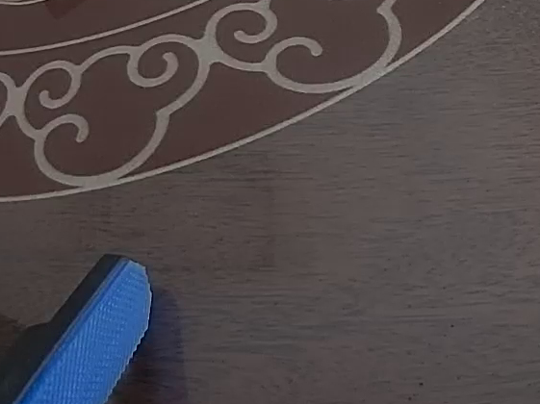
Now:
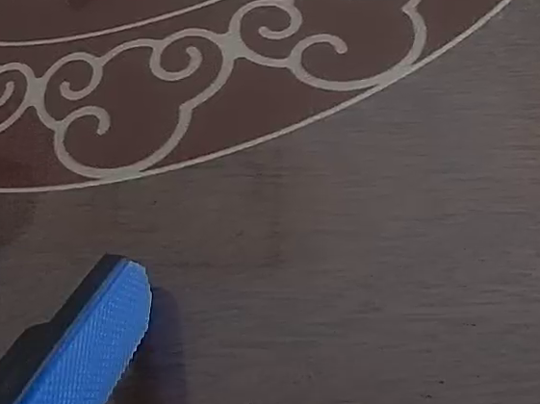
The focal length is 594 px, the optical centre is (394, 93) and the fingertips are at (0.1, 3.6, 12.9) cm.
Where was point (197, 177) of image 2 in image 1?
[178, 183]
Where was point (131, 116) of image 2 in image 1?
[109, 123]
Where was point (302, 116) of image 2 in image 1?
[279, 119]
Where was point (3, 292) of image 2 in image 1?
out of view
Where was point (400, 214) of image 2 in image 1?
[378, 215]
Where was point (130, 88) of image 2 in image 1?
[108, 96]
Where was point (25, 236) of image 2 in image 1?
[8, 245]
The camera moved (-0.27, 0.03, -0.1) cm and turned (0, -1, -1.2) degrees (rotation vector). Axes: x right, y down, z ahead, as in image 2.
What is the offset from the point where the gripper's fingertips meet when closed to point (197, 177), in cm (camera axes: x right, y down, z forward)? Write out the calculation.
Same point in image 1: (178, 183)
Lens distortion: too large to triangulate
Depth ≈ 13.1 cm
Right of the camera ≈ -4.5 cm
Down from the camera ≈ 2.0 cm
Offset = (right, down, depth) − fingertips = (-4.5, 2.0, 13.1) − (0.1, 3.6, 12.9) = (-4.6, -1.6, 0.2) cm
Between the fingers? maybe
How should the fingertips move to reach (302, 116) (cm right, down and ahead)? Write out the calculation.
Same point in image 1: (279, 119)
Lens distortion: too large to triangulate
Depth ≈ 14.1 cm
Right of the camera = (x − centre x) × depth ÷ focal length = (302 − 394) × 14.1 ÷ 594 = -2.2 cm
Down from the camera = (y − centre y) × depth ÷ focal length = (116 − 93) × 14.1 ÷ 594 = 0.5 cm
Offset = (right, down, depth) − fingertips = (-2.2, 0.5, 14.1) − (0.1, 3.6, 12.9) = (-2.3, -3.1, 1.2) cm
Between the fingers? no
